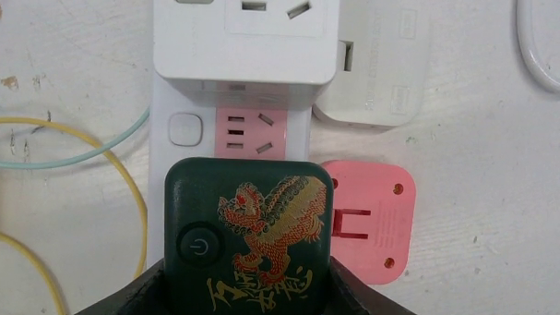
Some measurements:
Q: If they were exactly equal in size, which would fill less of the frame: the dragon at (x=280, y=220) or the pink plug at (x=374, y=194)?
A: the pink plug
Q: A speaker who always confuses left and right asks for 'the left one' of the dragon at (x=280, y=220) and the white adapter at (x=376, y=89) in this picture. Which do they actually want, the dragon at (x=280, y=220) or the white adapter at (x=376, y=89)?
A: the white adapter
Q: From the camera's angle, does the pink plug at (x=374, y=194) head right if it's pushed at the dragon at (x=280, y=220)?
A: no
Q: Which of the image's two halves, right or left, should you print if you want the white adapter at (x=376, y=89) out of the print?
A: left
